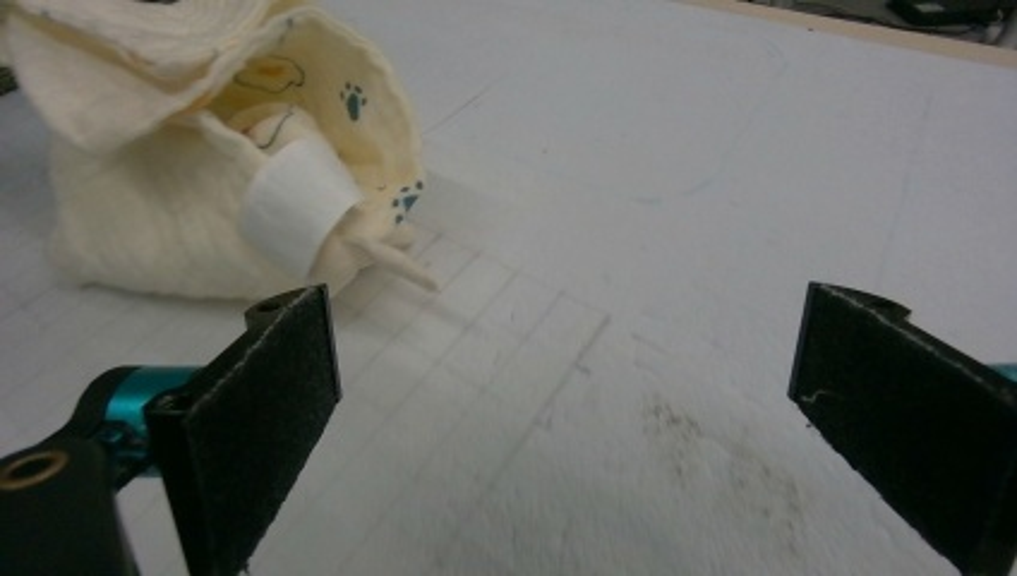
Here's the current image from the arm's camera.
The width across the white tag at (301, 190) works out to 1 in.
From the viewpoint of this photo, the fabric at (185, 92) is 6 in away.
